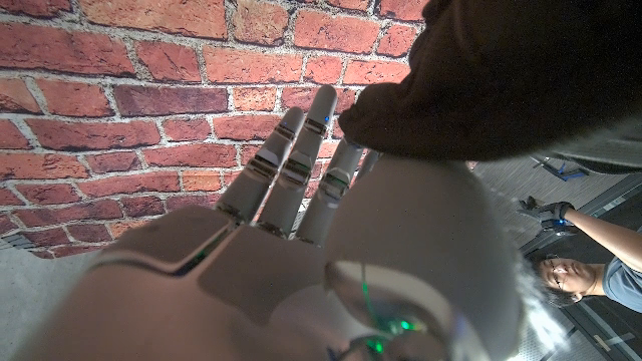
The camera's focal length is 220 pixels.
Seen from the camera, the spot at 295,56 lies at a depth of 44.5 cm.
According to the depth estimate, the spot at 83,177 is 47.9 cm from the camera.
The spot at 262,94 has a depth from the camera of 48.0 cm.
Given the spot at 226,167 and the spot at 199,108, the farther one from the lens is the spot at 226,167.
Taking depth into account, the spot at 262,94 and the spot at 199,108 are 13.0 cm apart.
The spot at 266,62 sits 43.6 cm from the camera.
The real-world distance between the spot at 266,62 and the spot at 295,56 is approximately 5.9 cm.
